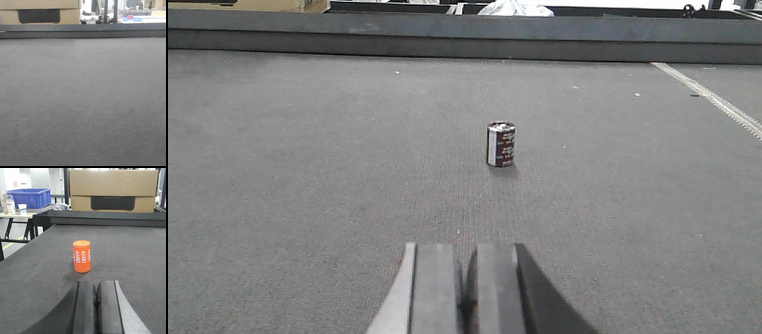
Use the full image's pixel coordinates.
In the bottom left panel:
Given the gripper's current pointing direction, how far ahead of the fingertips is the orange cylinder @ [81, 256] (centimeters)? -> Looking down the gripper's axis, the fingertips are behind the orange cylinder @ [81, 256] by 30.5 cm.
If I wanted my jaws lined up with the orange cylinder @ [81, 256], how far would I slide sideways (centimeters)? -> In the left-right direction, the orange cylinder @ [81, 256] is displaced from the claw by 2.7 cm to the left.
